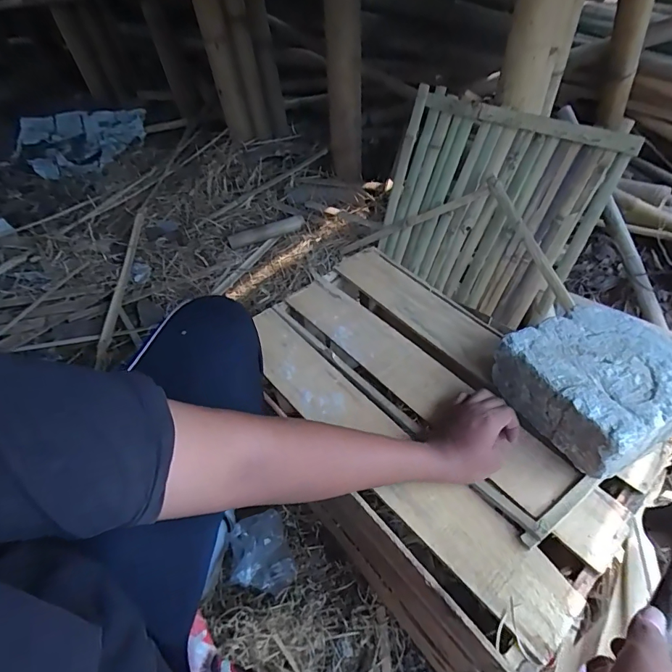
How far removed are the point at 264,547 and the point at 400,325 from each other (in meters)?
0.439

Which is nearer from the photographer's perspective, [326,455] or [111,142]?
[326,455]

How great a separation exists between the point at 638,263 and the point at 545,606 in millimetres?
968

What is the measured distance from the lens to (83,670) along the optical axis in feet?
0.895

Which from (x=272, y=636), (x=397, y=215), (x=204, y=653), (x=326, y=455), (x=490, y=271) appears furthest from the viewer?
(x=397, y=215)

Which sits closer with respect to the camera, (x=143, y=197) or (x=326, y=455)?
(x=326, y=455)

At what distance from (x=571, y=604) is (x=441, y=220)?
0.829 meters

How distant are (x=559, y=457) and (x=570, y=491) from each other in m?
0.047

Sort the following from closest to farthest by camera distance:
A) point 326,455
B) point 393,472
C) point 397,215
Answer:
point 326,455, point 393,472, point 397,215

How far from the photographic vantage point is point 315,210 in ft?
4.265

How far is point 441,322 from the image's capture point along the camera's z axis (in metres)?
0.726

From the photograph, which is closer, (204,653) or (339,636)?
(204,653)

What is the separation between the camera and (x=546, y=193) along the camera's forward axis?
2.989ft

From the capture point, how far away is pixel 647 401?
483mm

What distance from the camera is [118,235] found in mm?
1338

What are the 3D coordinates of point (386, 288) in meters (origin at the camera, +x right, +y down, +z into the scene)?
(0.092, -0.087, 0.766)

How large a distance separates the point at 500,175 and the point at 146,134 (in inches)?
53.64

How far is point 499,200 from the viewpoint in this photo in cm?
92.3

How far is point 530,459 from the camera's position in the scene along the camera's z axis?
551 millimetres

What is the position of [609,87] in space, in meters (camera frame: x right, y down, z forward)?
(0.826, -0.752, 1.258)

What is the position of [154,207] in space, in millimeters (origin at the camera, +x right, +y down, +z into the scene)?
(-574, -406, 1355)

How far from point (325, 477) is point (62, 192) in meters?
1.565

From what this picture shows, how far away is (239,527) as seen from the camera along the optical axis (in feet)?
2.476
